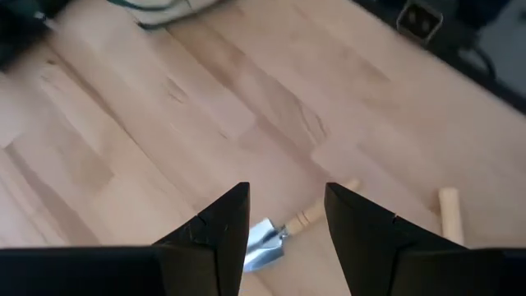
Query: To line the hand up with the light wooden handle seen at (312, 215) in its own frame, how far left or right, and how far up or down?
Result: 0.041 meters to the right; 0.108 meters down
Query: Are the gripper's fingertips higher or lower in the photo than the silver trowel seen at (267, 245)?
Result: Higher
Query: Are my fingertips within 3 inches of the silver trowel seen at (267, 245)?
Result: Nope
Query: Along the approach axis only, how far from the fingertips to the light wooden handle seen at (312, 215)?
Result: Approximately 0.150 meters
